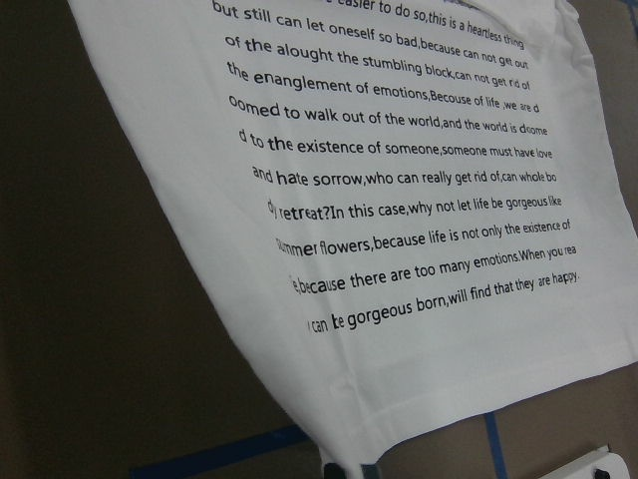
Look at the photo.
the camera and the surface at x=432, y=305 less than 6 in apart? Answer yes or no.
No
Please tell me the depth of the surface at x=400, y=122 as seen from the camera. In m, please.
0.34 m
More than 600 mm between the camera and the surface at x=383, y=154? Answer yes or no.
No
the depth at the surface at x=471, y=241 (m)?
0.35 m
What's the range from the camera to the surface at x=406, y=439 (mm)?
290 mm
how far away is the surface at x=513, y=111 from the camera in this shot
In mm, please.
417 mm
